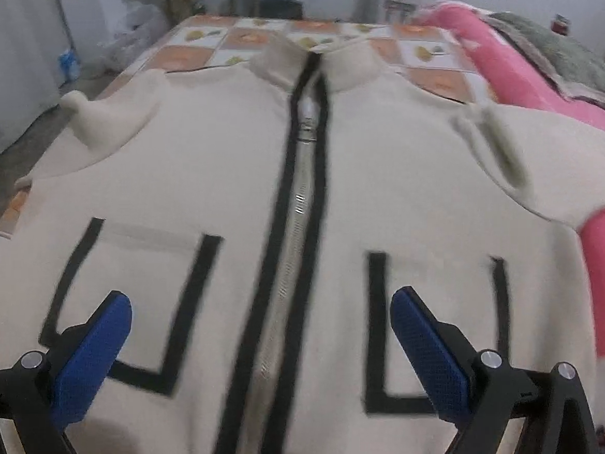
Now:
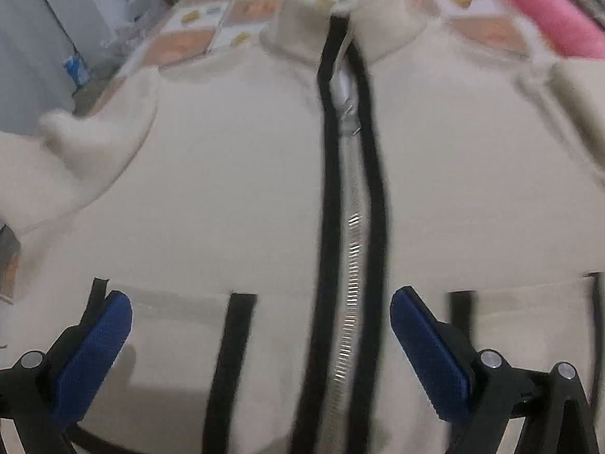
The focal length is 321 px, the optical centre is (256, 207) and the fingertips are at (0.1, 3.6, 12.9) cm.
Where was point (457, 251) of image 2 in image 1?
[379, 226]
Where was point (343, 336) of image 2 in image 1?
[285, 272]
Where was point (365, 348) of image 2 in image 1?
[301, 282]
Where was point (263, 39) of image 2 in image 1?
[252, 63]
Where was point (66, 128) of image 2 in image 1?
[84, 107]
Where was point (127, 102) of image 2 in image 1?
[133, 94]
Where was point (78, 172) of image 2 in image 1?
[88, 141]
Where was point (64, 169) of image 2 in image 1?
[75, 138]
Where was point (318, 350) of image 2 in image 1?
[264, 280]
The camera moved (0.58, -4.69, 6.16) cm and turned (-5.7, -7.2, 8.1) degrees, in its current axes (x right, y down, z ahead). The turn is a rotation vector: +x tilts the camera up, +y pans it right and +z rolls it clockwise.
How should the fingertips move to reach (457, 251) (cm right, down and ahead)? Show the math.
In image 1: (379, 226)
Lens distortion: too large to triangulate
Estimated depth: about 14.8 cm
Right of the camera: about 10.9 cm
Down from the camera: about 2.4 cm
Offset = (right, down, depth) - fingertips = (10.9, 2.4, 14.8) - (0.1, 3.6, 12.9) = (10.8, -1.2, 1.9) cm
Between the fingers? no
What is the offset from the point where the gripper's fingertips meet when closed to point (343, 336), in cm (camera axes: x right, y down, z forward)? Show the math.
In image 1: (285, 272)
Lens distortion: too large to triangulate
Estimated depth: about 14.4 cm
Right of the camera: about 4.3 cm
Down from the camera: about 6.3 cm
Offset = (right, down, depth) - fingertips = (4.3, 6.3, 14.4) - (0.1, 3.6, 12.9) = (4.2, 2.7, 1.5) cm
Between the fingers? no
